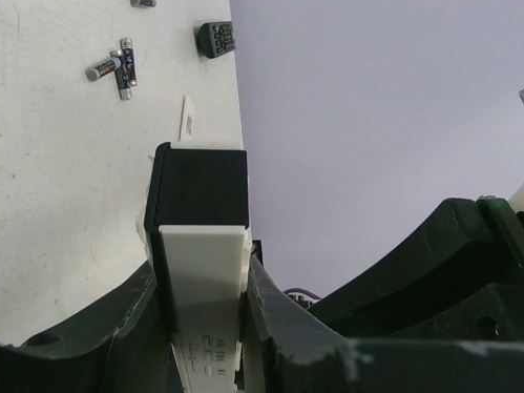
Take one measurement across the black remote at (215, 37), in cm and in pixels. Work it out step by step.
Real span ≈ 5.1 cm
Endpoints: (215, 22), (215, 57)
Span in pixels = 57 - 22 = 35 px
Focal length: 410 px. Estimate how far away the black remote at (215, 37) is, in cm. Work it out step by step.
Distance from the camera = focal length · real span / span in pixels = 410 · 5.1 / 35 = 59.7 cm
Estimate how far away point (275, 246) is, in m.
0.853
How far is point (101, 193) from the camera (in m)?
0.339
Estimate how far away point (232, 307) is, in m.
0.114
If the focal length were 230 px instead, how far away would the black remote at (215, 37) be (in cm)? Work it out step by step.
Distance from the camera = focal length · real span / span in pixels = 230 · 5.1 / 35 = 33.5 cm
